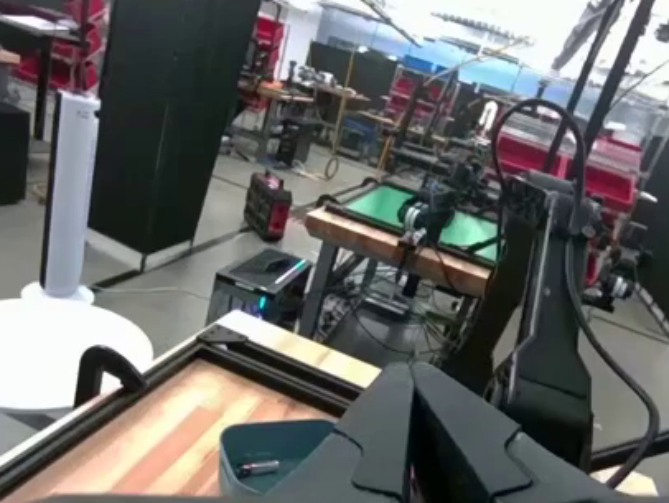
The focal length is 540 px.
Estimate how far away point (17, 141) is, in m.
3.25
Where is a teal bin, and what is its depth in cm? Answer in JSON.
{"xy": [266, 447], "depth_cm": 62.2}
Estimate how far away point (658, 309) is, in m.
5.16
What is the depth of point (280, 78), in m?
5.72
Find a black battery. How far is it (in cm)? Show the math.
Pixel: (269, 200)
Endpoints: (262, 237), (273, 176)
Apparent size = sqrt((273 - 262)^2 + (237 - 176)^2) = 62 px
Actual size ≈ 47.8 cm
Depth = focal length * actual size / apparent size = 540 * 47.8 / 62 = 416.3 cm
